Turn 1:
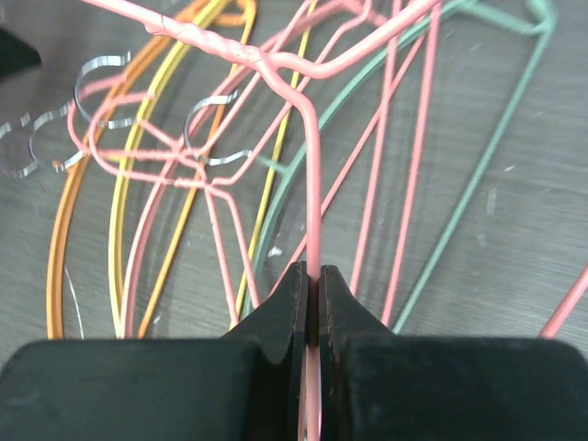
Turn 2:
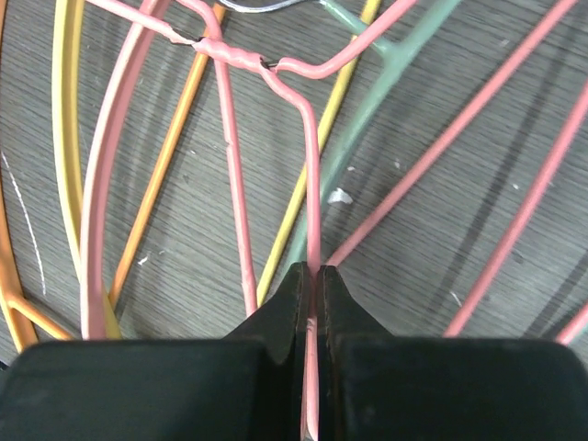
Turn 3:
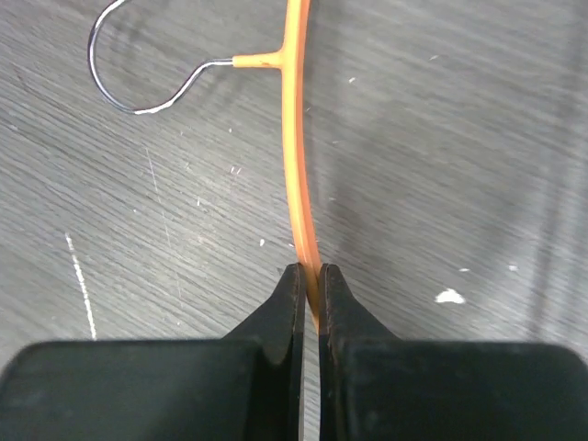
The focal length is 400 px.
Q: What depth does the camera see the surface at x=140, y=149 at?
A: 18.9 cm
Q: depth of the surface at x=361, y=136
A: 16.2 cm
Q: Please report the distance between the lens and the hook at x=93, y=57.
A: 19.0 cm
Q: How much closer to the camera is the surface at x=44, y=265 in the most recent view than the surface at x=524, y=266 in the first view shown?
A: 3.4 cm
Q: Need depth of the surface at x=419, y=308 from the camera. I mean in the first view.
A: 25.7 cm
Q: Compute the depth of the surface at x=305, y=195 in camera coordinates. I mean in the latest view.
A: 15.2 cm
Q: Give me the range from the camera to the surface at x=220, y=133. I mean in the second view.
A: 17.7 cm
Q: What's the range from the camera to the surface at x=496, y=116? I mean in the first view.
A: 26.0 cm
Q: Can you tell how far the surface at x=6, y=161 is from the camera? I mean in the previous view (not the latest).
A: 22.0 cm
